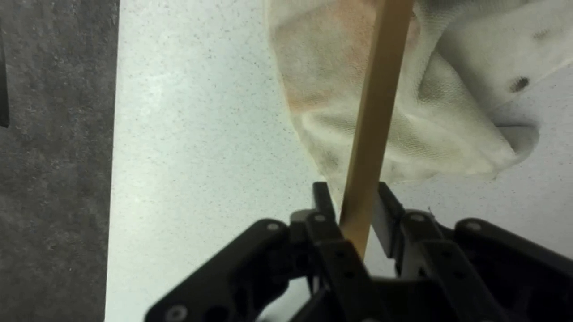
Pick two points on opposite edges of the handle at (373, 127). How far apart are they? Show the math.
True span ≈ 1.5 cm
Edge pixels: (356, 124), (388, 130)
Apparent span = √((388 − 356)² + (130 − 124)²) = 33 px
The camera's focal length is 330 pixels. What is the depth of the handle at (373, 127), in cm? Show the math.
Depth = focal length × true span ÷ apparent span = 330 × 1.5 ÷ 33 = 15.0 cm
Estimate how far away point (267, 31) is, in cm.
25.6
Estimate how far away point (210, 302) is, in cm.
8.6
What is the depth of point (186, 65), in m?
0.286
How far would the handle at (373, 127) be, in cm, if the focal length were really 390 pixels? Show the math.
Depth = focal length × true span ÷ apparent span = 390 × 1.5 ÷ 33 = 17.7 cm
